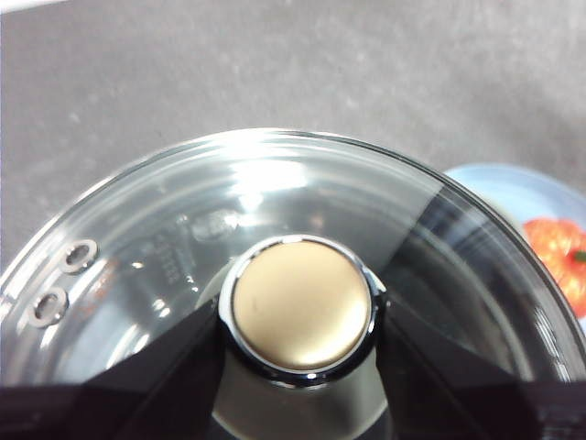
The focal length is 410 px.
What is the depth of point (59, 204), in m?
0.37
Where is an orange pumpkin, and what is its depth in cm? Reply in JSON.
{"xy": [558, 240], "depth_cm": 31.8}
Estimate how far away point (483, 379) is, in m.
0.08
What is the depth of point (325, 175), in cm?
19.2
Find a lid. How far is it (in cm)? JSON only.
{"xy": [123, 266], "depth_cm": 17.7}
